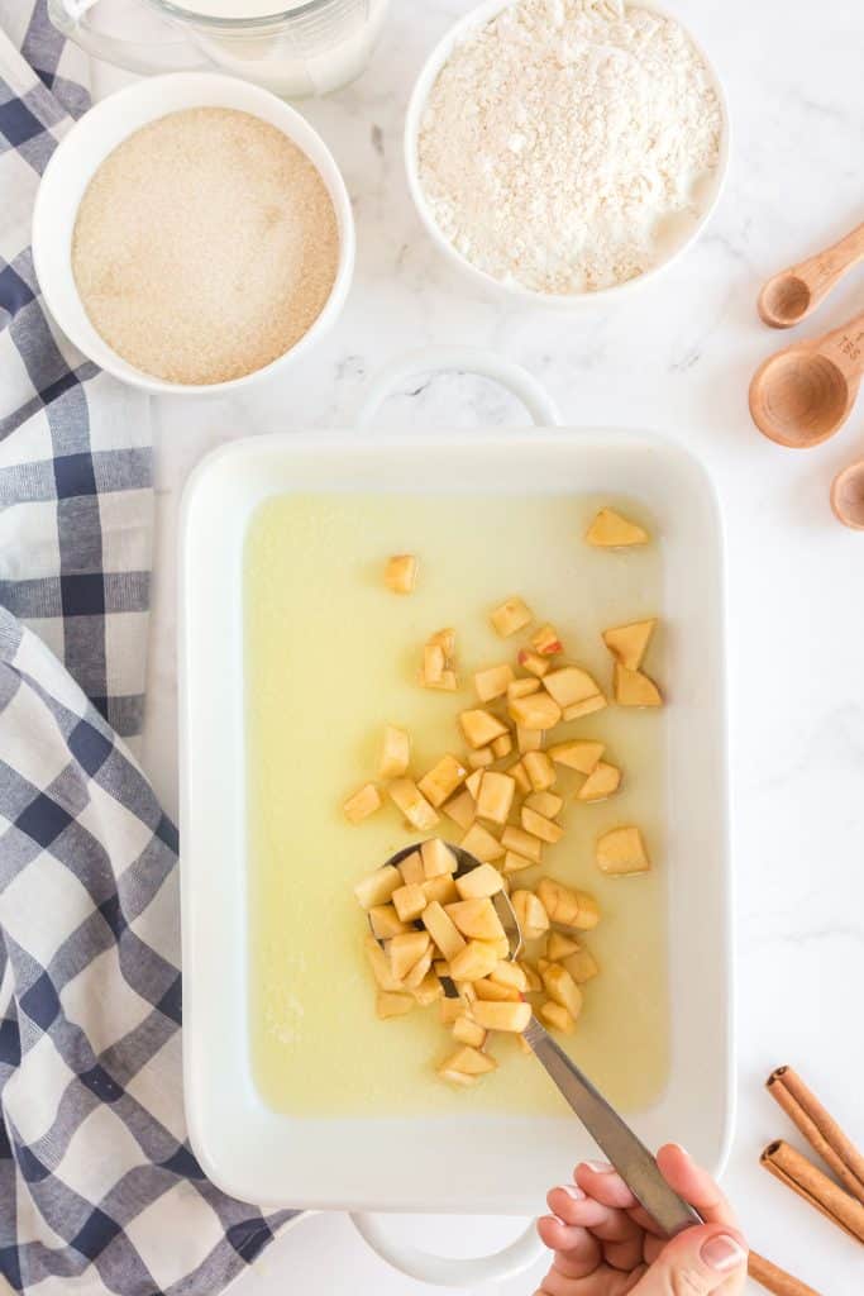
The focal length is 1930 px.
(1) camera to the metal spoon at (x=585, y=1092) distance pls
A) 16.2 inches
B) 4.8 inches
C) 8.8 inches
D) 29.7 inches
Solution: D) 29.7 inches
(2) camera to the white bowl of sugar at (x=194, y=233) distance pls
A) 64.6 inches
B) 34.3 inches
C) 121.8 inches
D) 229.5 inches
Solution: B) 34.3 inches
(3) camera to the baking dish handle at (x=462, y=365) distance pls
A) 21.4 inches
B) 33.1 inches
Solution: B) 33.1 inches
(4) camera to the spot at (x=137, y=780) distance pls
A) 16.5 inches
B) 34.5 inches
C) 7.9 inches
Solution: B) 34.5 inches
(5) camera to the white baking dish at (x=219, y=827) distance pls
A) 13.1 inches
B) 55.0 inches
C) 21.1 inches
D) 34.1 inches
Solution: D) 34.1 inches
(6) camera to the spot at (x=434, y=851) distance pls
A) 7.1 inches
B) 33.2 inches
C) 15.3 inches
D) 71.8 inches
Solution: B) 33.2 inches
